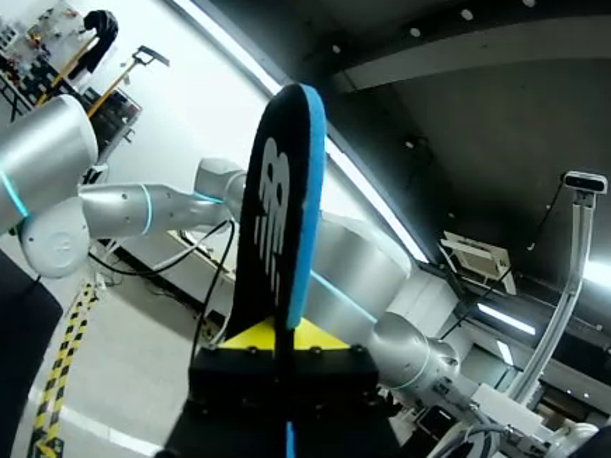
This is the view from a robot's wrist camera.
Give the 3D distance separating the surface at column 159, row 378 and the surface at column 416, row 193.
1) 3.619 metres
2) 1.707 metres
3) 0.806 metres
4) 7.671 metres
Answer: 1
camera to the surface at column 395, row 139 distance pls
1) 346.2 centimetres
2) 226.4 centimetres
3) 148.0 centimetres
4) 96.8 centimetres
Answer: 1
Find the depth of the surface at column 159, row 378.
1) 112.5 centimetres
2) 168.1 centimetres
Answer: 2
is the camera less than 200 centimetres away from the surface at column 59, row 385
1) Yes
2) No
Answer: 1
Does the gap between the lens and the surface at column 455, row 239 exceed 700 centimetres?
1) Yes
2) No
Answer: 2
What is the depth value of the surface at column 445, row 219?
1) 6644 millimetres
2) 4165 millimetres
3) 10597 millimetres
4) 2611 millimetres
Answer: 2
